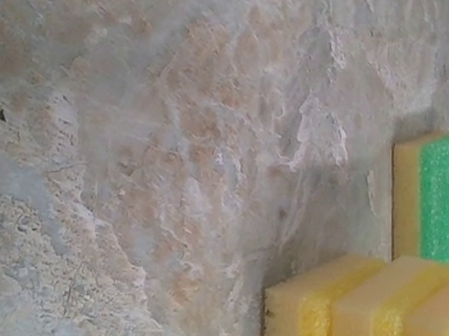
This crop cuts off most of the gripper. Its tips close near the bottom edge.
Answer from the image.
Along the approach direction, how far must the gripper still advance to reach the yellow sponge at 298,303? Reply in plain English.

Along where the gripper points, the separation between its tips and the yellow sponge at 298,303 is 0.058 metres.

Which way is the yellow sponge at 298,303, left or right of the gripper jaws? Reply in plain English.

Compared with the jaws, the yellow sponge at 298,303 is off to the right.

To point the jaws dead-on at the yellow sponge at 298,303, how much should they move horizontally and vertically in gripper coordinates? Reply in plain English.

The sideways and vertical offset from the gripper's axis to the yellow sponge at 298,303 is 0.027 metres right and 0.052 metres down.

